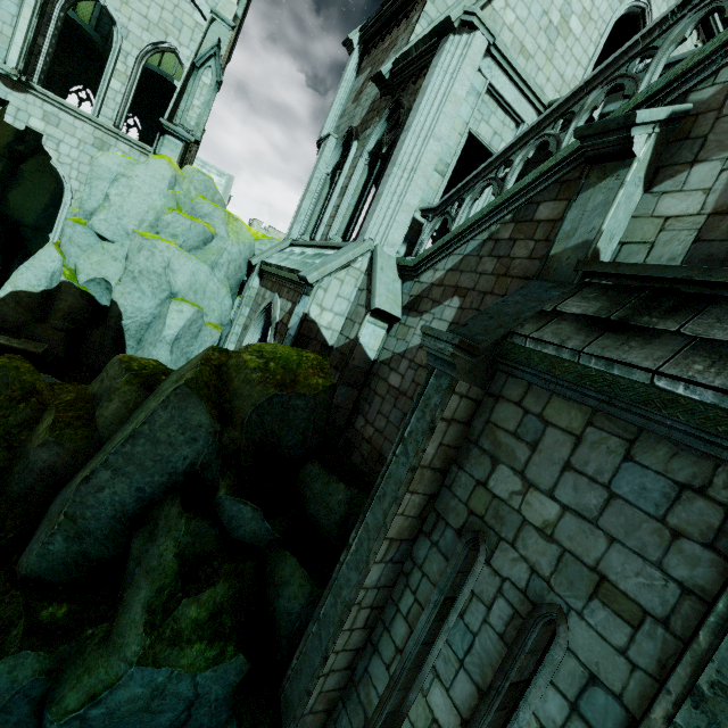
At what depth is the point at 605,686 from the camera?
2.83 m

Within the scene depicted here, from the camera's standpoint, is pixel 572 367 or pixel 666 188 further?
pixel 666 188

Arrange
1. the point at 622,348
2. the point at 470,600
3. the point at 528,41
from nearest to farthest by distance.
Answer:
the point at 622,348
the point at 470,600
the point at 528,41

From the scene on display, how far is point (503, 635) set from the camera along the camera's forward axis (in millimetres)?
3547

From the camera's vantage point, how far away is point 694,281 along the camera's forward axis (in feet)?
11.9

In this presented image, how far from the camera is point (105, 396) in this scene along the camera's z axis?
21.3 feet

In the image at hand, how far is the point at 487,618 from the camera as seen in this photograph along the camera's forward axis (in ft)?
12.2

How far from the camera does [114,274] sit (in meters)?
12.7

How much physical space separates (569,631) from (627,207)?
4849 millimetres

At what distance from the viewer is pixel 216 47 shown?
44.0ft

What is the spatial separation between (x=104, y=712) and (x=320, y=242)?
10921 millimetres

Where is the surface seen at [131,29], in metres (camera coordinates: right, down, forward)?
(-10.09, -14.53, 15.79)

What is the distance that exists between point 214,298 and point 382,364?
8307mm

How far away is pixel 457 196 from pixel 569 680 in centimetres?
777

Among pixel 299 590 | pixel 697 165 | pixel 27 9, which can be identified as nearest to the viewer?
pixel 697 165

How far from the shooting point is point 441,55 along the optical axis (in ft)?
27.1

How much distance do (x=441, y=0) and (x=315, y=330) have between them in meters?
11.2

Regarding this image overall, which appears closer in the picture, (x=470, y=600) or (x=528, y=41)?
(x=470, y=600)

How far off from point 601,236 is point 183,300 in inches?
469

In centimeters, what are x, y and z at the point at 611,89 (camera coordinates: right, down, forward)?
(374, -416, 551)

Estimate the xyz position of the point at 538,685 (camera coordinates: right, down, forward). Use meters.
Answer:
(1.52, 2.80, 3.17)

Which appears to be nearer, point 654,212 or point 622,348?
point 622,348

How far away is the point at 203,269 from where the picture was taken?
13.0 meters
